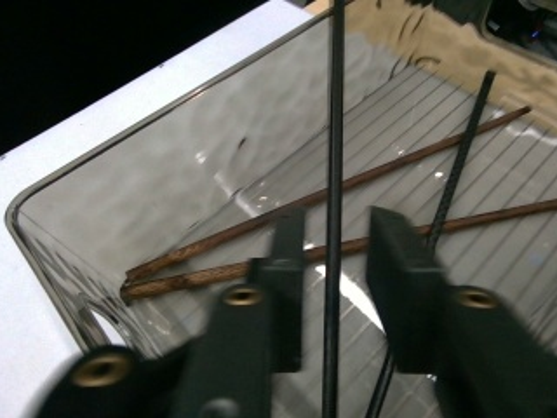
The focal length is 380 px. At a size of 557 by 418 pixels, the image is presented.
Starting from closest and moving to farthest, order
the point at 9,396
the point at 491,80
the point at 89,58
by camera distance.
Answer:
the point at 9,396 < the point at 491,80 < the point at 89,58

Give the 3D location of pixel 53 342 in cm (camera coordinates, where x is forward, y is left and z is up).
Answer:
(18.5, 10.8, -6.4)

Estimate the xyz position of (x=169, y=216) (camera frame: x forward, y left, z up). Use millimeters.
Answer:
(193, 54, -4)

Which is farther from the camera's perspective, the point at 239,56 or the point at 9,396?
the point at 239,56

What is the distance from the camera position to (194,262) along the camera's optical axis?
0.20m

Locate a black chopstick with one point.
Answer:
[335, 131]

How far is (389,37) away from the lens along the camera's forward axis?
0.23 metres

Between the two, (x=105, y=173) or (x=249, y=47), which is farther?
(x=249, y=47)

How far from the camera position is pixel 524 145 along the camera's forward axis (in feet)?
0.69

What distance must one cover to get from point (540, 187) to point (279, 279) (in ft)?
0.61

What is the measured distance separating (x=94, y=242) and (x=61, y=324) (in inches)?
2.11

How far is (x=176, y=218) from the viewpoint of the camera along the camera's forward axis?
7.77 inches

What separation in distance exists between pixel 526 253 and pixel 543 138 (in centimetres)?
8.1

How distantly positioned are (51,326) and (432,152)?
8.73 inches

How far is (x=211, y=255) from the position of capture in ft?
0.65

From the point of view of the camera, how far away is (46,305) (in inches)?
7.73

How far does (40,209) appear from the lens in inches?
5.52

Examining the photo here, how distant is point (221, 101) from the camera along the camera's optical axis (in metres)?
0.17
